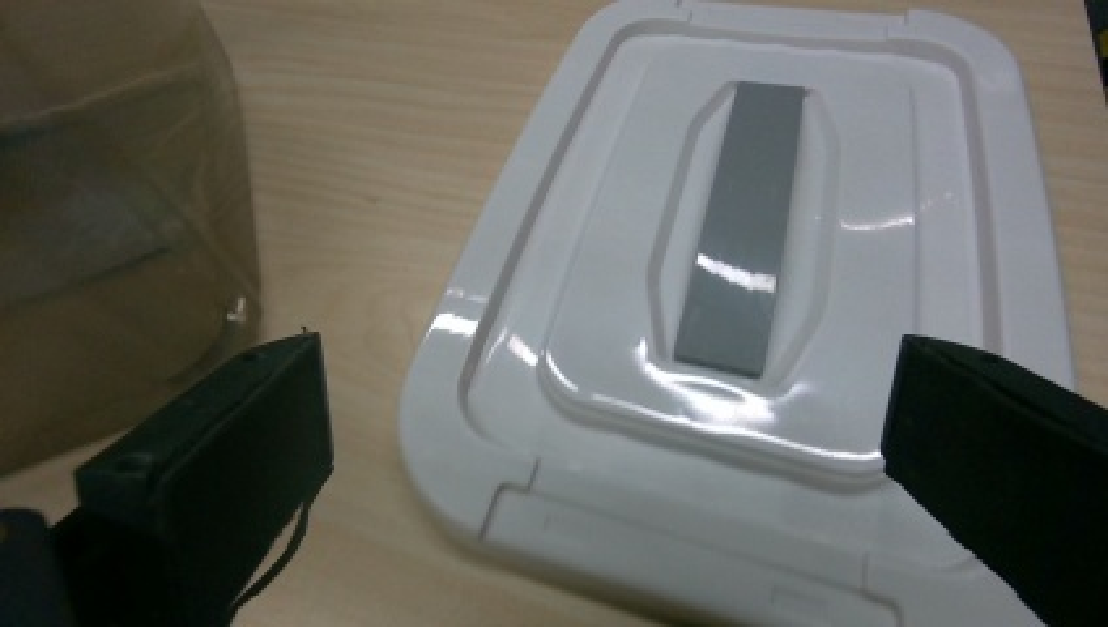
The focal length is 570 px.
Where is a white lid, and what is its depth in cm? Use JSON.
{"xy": [733, 299], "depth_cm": 17.1}
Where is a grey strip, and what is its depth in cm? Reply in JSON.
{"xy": [743, 220], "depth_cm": 18.7}
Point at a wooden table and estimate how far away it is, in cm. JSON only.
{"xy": [395, 144], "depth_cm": 23.4}
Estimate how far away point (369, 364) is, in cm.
18.0
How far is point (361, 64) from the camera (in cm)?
26.8
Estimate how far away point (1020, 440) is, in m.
0.064
